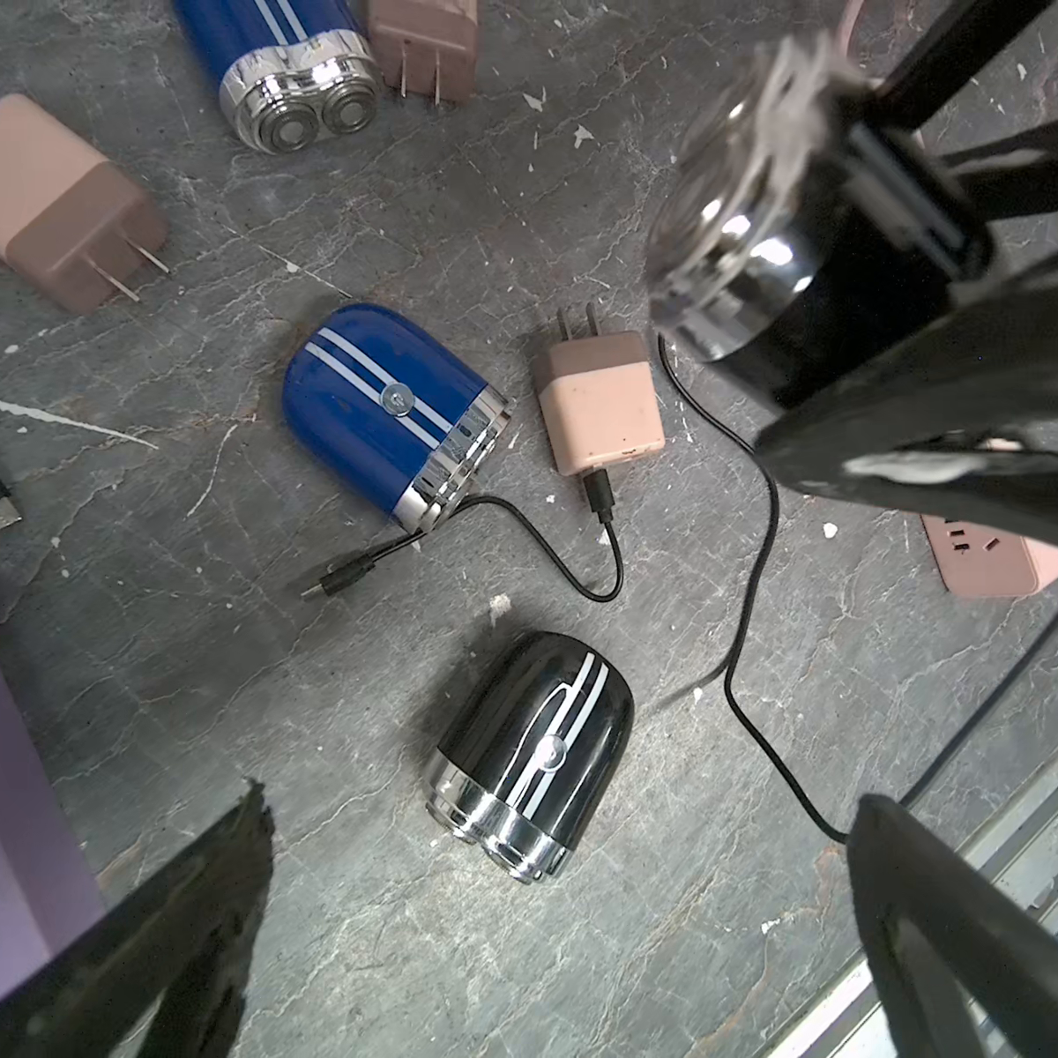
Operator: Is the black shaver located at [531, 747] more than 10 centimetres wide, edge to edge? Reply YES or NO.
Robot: NO
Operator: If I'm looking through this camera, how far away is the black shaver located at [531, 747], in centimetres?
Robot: 18.8 centimetres
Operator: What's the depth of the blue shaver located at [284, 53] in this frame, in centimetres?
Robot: 19.7 centimetres
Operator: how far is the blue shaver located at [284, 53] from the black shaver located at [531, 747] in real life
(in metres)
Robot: 0.229 metres
